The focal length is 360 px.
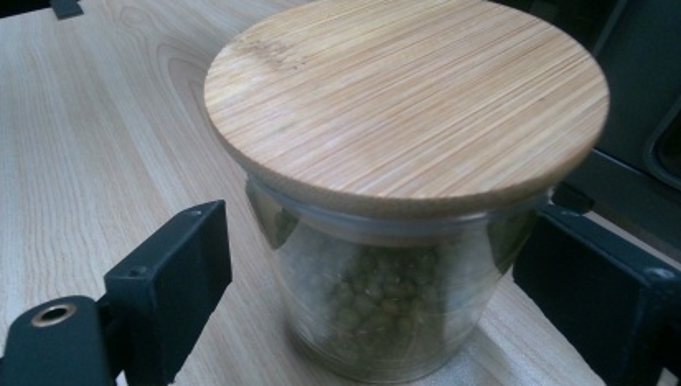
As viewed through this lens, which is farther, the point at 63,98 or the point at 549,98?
the point at 63,98

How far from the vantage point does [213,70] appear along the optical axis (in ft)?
0.247

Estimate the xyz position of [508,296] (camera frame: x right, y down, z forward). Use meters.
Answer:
(0.066, 0.041, 0.140)

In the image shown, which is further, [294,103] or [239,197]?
[239,197]

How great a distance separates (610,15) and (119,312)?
0.163 metres

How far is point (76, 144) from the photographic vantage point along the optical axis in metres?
0.208

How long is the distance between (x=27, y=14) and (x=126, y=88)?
0.204 meters

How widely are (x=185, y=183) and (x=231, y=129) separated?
0.137 metres

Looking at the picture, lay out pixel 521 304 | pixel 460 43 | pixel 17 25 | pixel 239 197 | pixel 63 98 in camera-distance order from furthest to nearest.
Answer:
pixel 17 25 > pixel 63 98 > pixel 239 197 > pixel 521 304 > pixel 460 43

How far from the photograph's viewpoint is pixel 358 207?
0.050m

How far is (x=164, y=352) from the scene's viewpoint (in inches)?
2.53

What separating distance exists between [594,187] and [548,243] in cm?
9.3

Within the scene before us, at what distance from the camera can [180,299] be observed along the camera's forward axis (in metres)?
0.070

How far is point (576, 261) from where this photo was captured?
0.073m

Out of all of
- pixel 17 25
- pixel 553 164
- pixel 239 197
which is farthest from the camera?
pixel 17 25

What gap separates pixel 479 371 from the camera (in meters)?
0.122

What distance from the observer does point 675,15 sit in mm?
109

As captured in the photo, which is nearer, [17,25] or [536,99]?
[536,99]

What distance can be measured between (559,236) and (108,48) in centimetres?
34.1

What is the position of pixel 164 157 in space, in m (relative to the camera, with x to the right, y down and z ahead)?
(-0.097, -0.020, 0.197)

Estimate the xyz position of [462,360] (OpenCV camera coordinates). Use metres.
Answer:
(0.043, 0.059, 0.124)

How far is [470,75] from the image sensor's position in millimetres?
69
